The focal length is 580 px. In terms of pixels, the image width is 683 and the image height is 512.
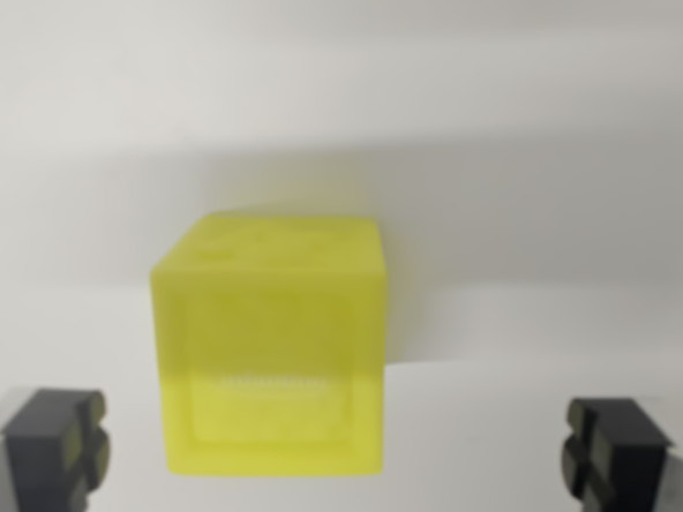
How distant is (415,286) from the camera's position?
0.626 ft

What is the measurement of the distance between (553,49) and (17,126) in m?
0.160

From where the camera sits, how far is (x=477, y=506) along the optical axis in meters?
0.215

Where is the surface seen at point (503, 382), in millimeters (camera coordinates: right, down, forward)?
(55, 43, 200)

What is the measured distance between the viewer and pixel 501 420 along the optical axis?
0.671 ft

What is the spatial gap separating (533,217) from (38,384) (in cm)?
17.4

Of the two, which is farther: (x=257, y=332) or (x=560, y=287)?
(x=560, y=287)

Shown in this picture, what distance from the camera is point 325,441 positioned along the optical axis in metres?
0.146

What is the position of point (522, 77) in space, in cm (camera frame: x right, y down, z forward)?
(5.3, -5.2, 17.2)

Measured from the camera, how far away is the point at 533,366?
0.199 meters

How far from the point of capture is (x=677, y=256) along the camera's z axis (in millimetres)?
187

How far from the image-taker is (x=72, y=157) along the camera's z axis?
0.590 feet

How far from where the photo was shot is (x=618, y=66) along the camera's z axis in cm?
17.1

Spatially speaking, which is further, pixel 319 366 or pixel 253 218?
pixel 253 218

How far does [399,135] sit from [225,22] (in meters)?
0.060

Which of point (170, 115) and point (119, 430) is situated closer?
point (170, 115)

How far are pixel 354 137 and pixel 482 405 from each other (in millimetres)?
102

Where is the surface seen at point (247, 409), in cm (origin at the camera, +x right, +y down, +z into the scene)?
(-2.3, 3.8, 14.6)

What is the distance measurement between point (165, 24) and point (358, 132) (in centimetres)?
6.3

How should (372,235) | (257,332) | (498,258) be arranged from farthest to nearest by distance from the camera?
(498,258), (372,235), (257,332)

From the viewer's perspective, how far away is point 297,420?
0.146 meters

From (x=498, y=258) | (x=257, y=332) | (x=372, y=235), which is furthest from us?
(x=498, y=258)

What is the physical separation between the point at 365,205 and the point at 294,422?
0.071 m
